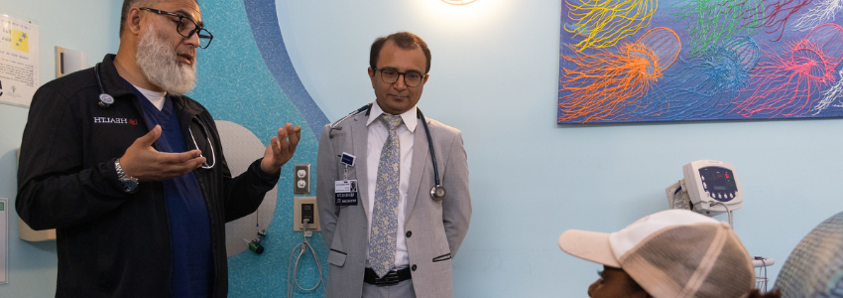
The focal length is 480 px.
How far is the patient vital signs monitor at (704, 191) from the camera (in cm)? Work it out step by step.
Edge pixels: (665, 189), (742, 189)
Physical span: about 31.5 cm
Span in the image = 742 - 665 = 77 px
Distance = focal length * physical span / span in the image = 480 * 31.5 / 77 = 196.4 cm
